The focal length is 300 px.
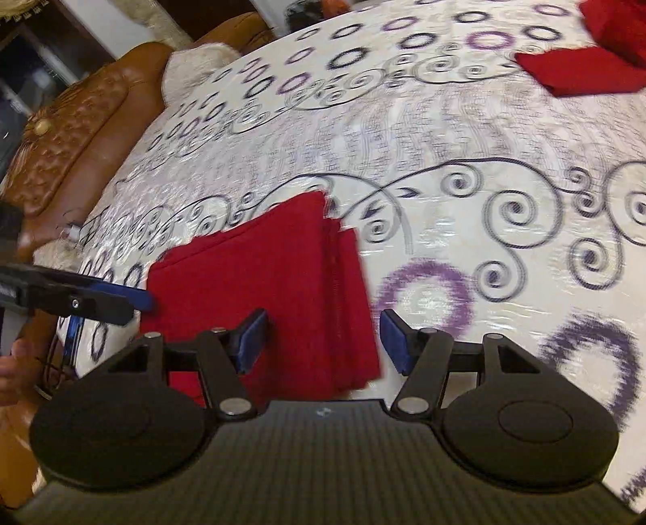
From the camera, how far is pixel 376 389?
13.7 cm

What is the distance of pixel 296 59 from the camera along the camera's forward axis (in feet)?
1.556

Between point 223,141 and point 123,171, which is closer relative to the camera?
point 223,141

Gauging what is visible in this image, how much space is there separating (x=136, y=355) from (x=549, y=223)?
0.207m

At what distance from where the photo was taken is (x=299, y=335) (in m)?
0.155

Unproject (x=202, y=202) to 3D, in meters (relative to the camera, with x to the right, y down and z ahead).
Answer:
(-0.148, -0.056, 0.339)

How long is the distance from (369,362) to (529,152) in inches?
7.01

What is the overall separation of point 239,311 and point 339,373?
0.079m

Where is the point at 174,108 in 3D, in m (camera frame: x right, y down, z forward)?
(-0.749, -0.698, 1.239)

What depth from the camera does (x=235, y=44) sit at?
1202mm

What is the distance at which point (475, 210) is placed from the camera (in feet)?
0.563

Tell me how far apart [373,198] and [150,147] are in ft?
2.356

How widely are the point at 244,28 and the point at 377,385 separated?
1.695 metres

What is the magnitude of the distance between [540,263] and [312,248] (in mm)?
137

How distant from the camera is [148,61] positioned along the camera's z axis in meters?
1.334

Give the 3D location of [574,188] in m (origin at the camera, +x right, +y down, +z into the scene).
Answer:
(0.160, -0.039, 0.141)

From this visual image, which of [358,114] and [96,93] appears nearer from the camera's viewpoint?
[358,114]

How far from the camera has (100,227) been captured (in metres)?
0.576

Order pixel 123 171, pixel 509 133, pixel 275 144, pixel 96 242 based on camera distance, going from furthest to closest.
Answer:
pixel 123 171
pixel 96 242
pixel 275 144
pixel 509 133

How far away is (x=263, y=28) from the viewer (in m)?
1.322

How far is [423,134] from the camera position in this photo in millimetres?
226

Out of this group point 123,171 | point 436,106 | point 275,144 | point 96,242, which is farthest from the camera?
point 123,171

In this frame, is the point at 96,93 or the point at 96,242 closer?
the point at 96,242
